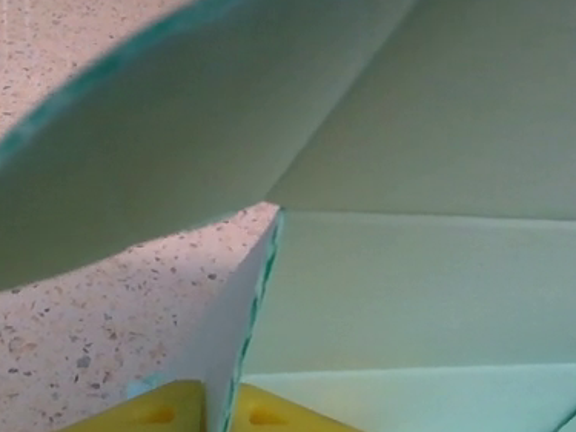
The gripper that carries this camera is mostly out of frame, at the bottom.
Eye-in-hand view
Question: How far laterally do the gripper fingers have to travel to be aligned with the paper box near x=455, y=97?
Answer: 2.5 cm to the right

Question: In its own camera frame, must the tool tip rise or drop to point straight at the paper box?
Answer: up

